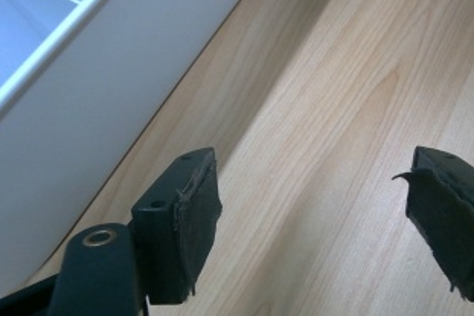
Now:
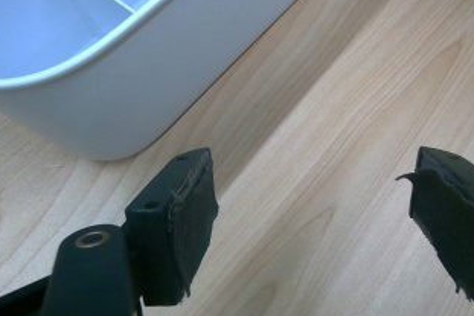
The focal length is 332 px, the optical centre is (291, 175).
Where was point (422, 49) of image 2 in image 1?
[355, 86]
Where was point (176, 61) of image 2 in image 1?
[32, 188]
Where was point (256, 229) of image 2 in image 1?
out of view
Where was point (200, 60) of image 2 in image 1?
[76, 166]
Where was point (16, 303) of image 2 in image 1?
on the gripper
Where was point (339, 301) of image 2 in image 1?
out of view
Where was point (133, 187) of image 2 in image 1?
out of view
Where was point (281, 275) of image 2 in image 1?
out of view
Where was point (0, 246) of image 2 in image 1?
out of view
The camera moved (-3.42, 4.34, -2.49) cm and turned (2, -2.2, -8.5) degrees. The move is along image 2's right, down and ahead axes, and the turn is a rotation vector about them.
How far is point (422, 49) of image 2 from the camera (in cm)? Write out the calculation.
In image 1: (355, 86)
Lens distortion: small
Corrected for the turn = (355, 86) rotated by (-2, 2.2, 8.5) degrees = (379, 109)
Shift in y = 109 - 49 = 60 px
Pixels from centre = 109 - 175 = -66 px
Depth = (focal length * move down - pixels from centre * move ahead) / shift = (332 * 4.34 - (-66) * (-2.49)) / 60 = (1440.88 - 164.34) / 60 = 1276.54 / 60 = 21.3 cm
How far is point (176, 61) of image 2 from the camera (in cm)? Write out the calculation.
In image 1: (32, 188)
Lens distortion: small
Corrected for the turn = (32, 188) rotated by (-2, 2.2, 8.5) degrees = (52, 163)
Shift in x = 52 - 176 = -124 px
Pixels from centre = 52 - 291 = -239 px
Depth = (focal length * move right - pixels from centre * move ahead) / shift = (332 * (-3.42) - (-239) * (-2.49)) / (-124) = (-1135.44 - 595.11) / (-124) = -1730.55 / (-124) = 14.0 cm
